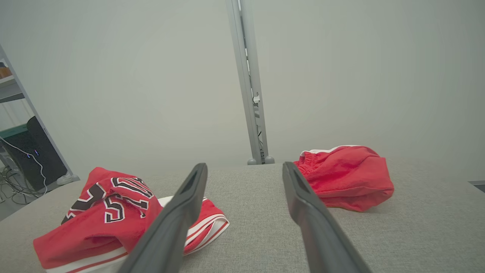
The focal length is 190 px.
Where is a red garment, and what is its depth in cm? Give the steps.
Pixel: (344, 171)
Endpoints: (340, 146), (348, 209)
Apparent size = sqrt((348 - 340)**2 + (209 - 146)**2) = 64 px
Real size ~ 10.2 cm
Depth = focal length * real size / apparent size = 190 * 10.2 / 64 = 30.3 cm
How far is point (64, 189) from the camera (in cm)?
52.1
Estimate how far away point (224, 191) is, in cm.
36.1
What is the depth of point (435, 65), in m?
0.533
